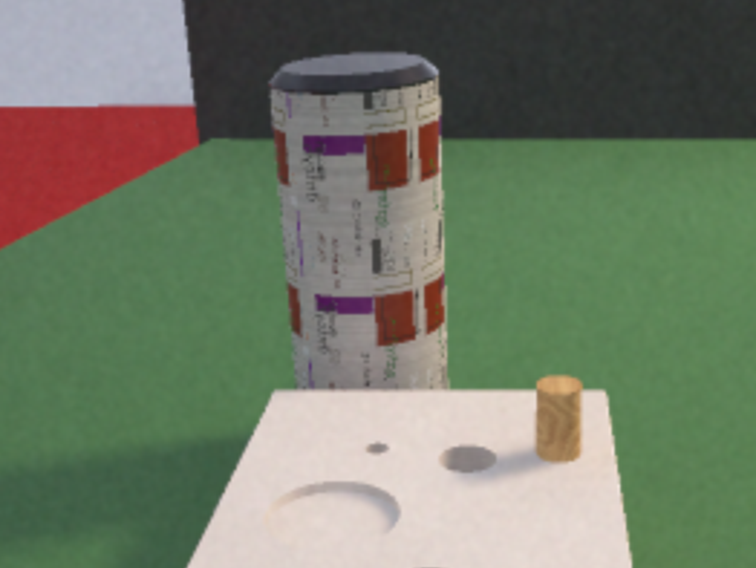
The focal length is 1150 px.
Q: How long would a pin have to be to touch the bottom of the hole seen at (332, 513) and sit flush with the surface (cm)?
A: 0.3 centimeters
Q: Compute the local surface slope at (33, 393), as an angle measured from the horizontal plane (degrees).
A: 0 deg
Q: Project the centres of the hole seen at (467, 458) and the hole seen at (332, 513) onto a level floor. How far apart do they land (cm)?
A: 4.5 centimeters
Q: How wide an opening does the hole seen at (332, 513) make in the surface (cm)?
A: 3.5 centimeters
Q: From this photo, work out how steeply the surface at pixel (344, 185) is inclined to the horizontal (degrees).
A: 90 deg
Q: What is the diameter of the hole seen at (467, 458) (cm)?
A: 1.6 centimeters
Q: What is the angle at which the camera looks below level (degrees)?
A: 19 deg
